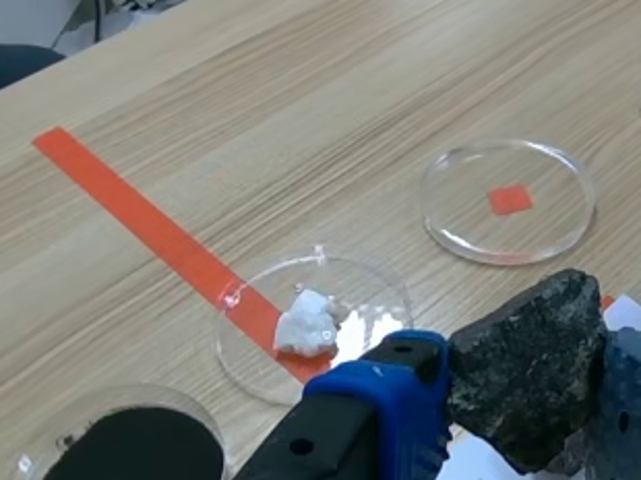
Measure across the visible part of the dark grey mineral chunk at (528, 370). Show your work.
Actual size ~ 2.4 cm
Endpoints: (450, 367), (599, 373)
Size in pixels = sqrt((599 - 450)**2 + (373 - 367)**2) = 149 px
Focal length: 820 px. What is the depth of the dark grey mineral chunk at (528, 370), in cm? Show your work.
Distance from the camera = focal length * actual size / size in pixels = 820 * 2.4 / 149 = 13.2 cm
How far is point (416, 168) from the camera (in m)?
0.450
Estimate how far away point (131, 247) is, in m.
0.418
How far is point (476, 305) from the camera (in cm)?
38.8
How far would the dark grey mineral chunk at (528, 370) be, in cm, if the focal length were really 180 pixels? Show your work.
Distance from the camera = focal length * actual size / size in pixels = 180 * 2.4 / 149 = 2.9 cm
